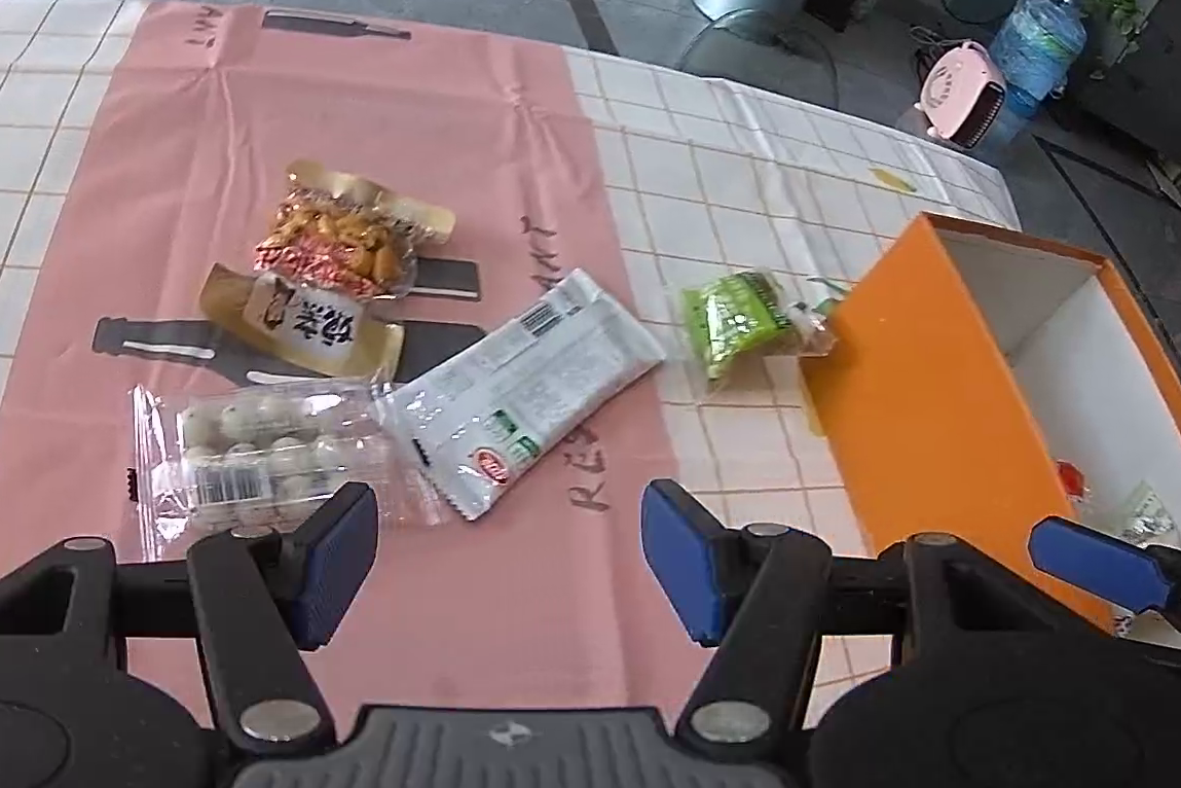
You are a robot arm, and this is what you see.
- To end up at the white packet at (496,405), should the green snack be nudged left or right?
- Left.
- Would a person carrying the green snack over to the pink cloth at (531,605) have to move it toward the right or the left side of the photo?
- Left.
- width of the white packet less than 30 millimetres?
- No.
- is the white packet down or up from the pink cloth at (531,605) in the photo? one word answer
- Up.
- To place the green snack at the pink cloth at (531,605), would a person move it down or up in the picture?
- Down.
